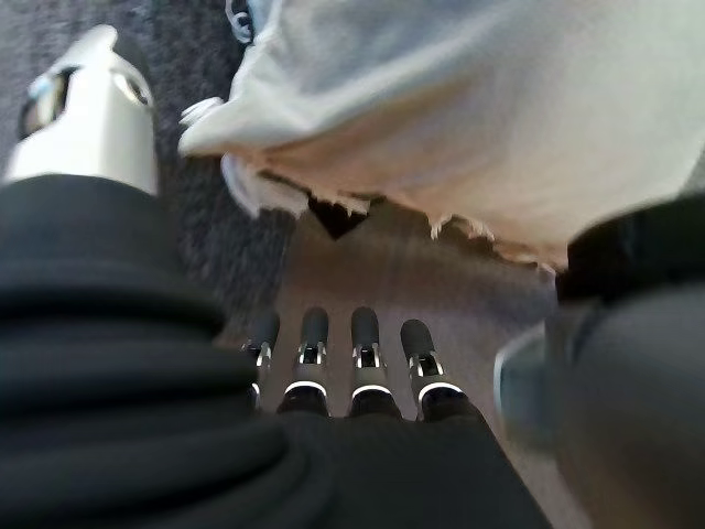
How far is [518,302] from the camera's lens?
14.14 inches

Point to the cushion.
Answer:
[486,110]
